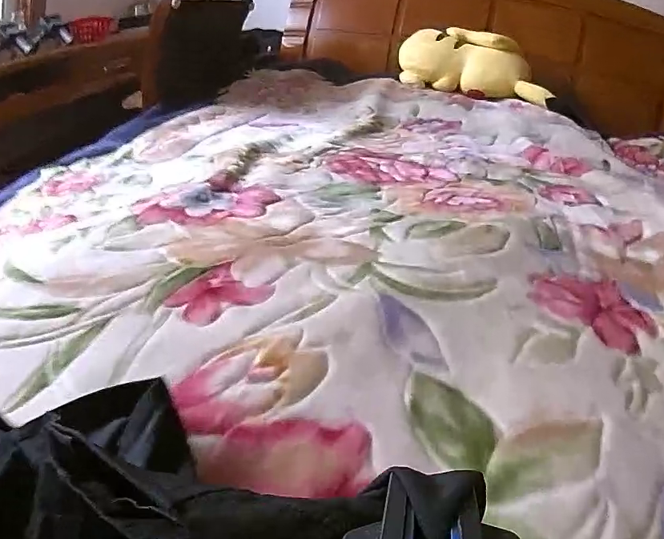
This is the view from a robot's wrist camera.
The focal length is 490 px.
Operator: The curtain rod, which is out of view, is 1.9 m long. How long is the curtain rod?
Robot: The curtain rod is 1.9 m long.
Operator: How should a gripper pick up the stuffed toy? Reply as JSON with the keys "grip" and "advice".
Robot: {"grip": "gentle", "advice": "Close around the middle of the body and lift slowly, without pulling on the ears or tail."}
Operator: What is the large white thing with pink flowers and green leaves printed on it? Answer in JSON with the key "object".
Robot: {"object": "quilted bedspread"}
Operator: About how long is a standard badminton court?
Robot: About 13.4 metres
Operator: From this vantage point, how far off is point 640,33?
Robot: 1.33 m
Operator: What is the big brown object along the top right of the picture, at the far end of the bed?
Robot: It is a wooden headboard.
